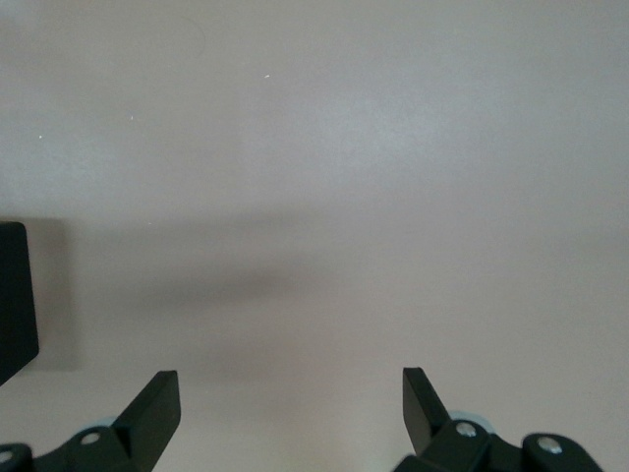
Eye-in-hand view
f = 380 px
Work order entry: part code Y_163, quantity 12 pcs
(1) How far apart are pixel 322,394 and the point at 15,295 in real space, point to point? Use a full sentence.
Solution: distance from pixel 322,394 to the point at 15,295 is roughly 48.1cm
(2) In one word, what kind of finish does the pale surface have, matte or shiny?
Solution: Shiny
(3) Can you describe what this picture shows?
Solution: Two black gripper fingers reach in from the bottom edge over a mostly empty, pale grey surface, with part of a dark object at the left edge.
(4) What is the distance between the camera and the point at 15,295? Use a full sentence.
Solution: From the lens, the point at 15,295 is about 53.7cm away.
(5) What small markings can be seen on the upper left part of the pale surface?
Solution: A few tiny white specks
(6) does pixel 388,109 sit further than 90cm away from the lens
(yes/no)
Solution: no
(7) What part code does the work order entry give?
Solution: Y_163
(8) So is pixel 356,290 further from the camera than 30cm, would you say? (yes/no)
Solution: yes
